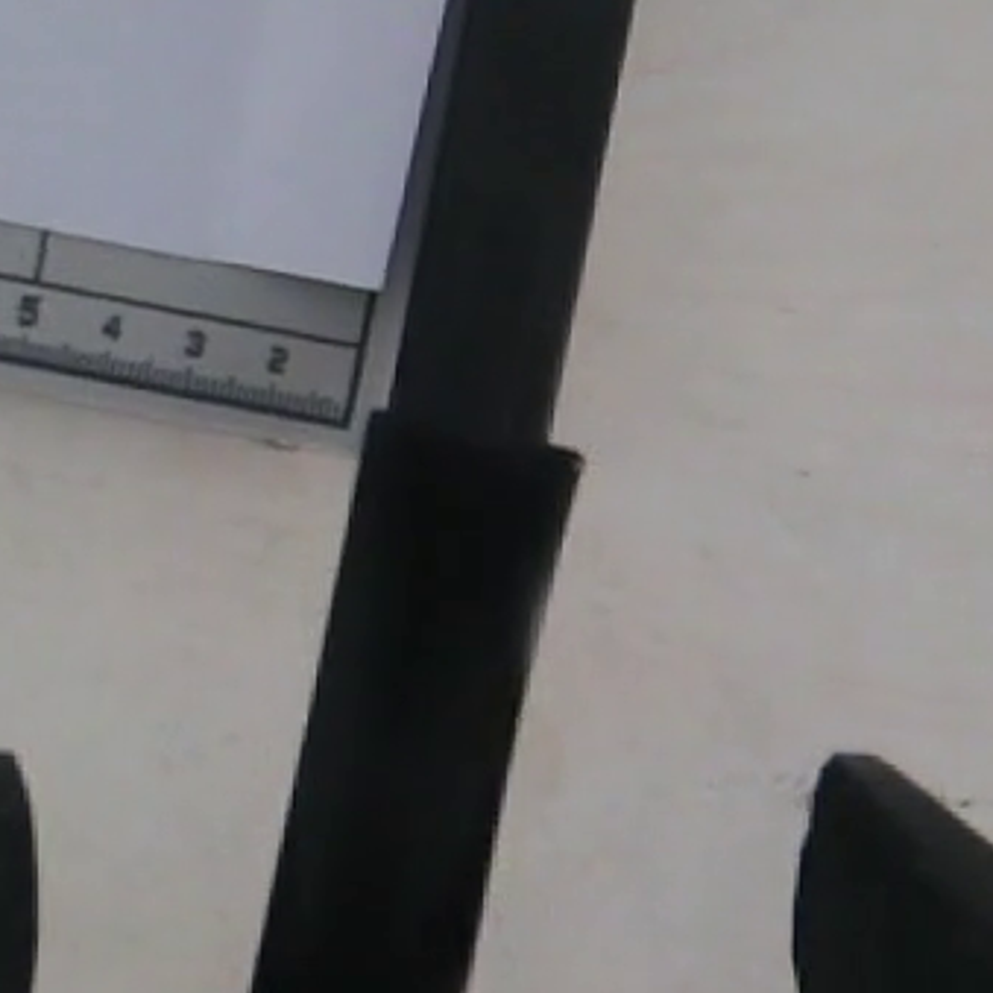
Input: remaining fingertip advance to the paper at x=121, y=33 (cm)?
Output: 7.8 centimeters
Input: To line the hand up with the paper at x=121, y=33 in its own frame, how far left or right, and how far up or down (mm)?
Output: Left: 35 millimeters and up: 62 millimeters
